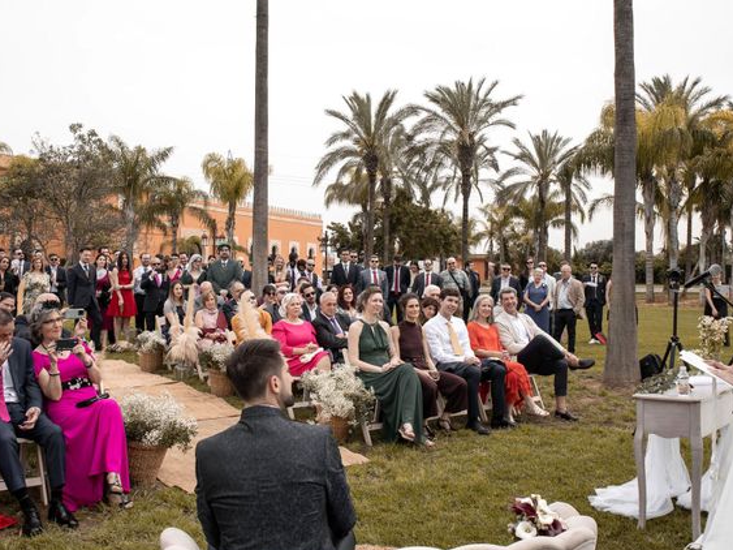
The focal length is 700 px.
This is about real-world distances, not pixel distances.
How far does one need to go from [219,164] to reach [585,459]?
104ft

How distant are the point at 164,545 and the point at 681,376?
385cm

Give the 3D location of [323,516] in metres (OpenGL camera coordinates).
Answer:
(-0.16, -0.90, -2.60)

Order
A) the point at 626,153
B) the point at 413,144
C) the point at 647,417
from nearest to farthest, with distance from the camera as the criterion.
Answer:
the point at 647,417, the point at 626,153, the point at 413,144

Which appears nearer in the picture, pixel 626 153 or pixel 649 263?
pixel 626 153

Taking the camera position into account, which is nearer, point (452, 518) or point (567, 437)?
point (452, 518)

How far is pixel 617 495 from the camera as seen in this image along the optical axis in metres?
5.30

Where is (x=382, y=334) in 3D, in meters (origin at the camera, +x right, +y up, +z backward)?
(0.17, -0.64, -7.56)

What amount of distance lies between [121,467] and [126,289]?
8.19 m

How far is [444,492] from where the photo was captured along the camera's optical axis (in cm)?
551

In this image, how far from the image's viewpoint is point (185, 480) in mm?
5823

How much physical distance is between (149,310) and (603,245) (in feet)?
191

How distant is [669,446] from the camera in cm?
537

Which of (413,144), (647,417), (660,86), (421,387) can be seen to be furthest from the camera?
(660,86)

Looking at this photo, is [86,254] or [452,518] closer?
[452,518]

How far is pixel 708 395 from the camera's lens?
484 cm

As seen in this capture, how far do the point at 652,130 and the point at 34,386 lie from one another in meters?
27.4

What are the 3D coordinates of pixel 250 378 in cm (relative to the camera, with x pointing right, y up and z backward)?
(-43, -39, -262)

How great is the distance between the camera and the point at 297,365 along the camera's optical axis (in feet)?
26.6

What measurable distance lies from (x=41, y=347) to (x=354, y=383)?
2874 mm

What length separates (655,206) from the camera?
3718 centimetres

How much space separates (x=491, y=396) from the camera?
7.90 m

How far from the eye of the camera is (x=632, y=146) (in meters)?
9.84
